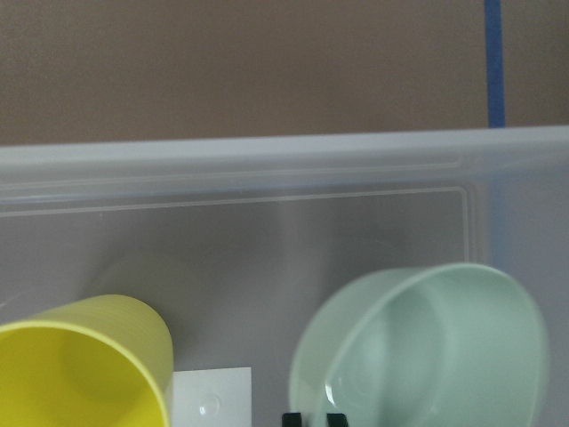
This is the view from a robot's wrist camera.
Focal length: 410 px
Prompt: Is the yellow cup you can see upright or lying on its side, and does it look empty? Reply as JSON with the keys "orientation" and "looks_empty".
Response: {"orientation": "on its side", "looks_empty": true}

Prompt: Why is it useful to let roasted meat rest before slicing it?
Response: Resting helps the meat hold on to its juices, so less runs out when it is cut.

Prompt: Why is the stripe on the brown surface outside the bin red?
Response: The stripe on the brown surface is actually blue, not red.

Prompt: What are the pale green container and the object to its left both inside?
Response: A clear plastic bin

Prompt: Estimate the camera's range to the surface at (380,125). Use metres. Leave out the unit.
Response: 0.235

